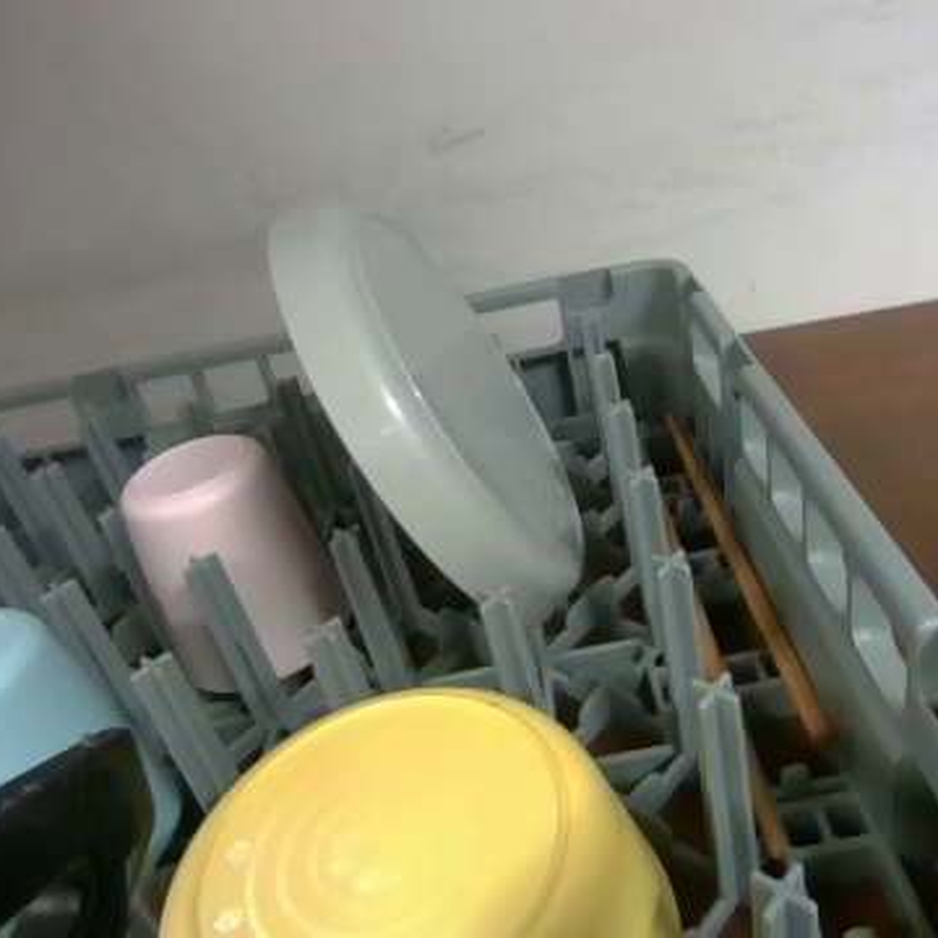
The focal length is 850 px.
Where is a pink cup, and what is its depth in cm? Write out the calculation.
Location: (207, 496)
Edges: (188, 444), (280, 677)
Apparent span = sqrt((280 - 188)**2 + (677 - 444)**2) = 251 px
True span ~ 9.8 cm
Distance = focal length * true span / apparent span = 850 * 9.8 / 251 = 33.2 cm
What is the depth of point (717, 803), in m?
0.216
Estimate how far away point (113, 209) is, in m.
0.560
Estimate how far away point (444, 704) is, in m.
0.203
